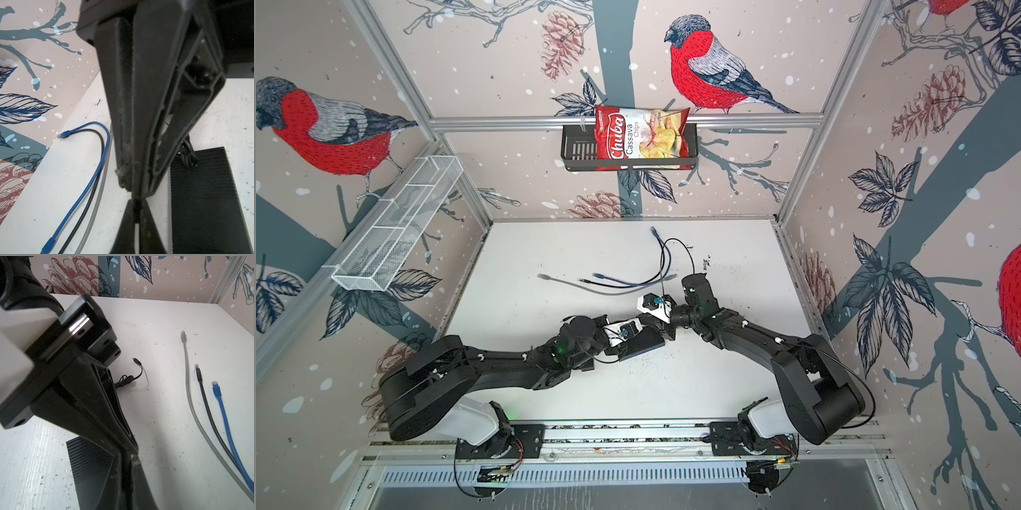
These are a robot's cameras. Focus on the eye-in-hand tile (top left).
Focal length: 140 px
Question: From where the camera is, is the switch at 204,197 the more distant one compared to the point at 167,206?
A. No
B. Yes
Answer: A. No

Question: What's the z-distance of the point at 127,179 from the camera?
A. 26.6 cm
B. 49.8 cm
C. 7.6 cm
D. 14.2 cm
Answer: C. 7.6 cm

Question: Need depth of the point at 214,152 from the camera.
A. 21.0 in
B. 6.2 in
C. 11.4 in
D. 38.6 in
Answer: B. 6.2 in

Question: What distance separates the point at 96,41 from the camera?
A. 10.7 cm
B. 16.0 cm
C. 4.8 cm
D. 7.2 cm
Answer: D. 7.2 cm

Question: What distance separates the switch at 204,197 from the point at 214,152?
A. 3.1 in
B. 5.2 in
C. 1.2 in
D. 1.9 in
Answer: D. 1.9 in

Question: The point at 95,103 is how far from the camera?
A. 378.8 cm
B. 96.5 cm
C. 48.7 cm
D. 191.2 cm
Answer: C. 48.7 cm

